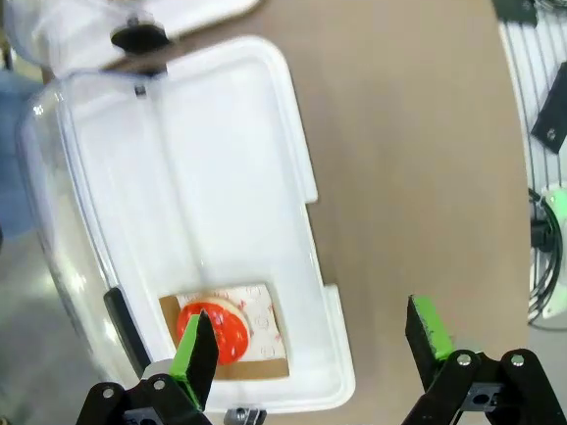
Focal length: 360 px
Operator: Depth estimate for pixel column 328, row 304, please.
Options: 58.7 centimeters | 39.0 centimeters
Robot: 39.0 centimeters
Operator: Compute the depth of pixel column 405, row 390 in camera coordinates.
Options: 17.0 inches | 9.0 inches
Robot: 17.0 inches
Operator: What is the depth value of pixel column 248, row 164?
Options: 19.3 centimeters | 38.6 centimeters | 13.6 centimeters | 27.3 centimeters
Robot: 38.6 centimeters
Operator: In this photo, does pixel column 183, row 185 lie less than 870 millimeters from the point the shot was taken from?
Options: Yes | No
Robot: Yes
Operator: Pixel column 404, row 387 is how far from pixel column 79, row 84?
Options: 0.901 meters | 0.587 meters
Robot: 0.587 meters
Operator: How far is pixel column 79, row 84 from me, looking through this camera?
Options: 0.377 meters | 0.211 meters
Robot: 0.377 meters
